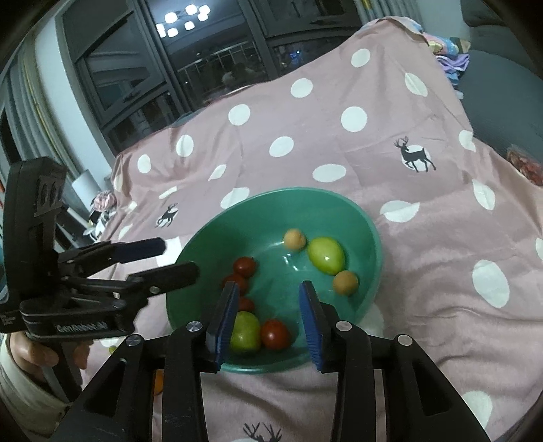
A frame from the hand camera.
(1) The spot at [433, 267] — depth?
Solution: 18.7 cm.
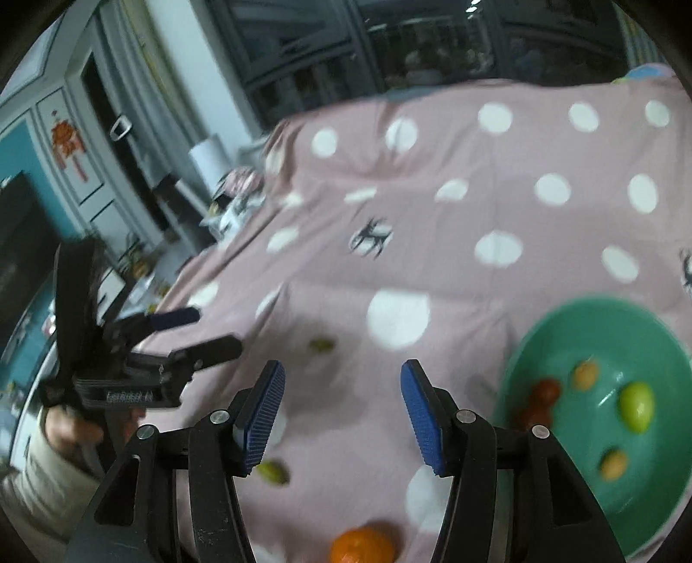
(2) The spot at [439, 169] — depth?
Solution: 47.2 cm.
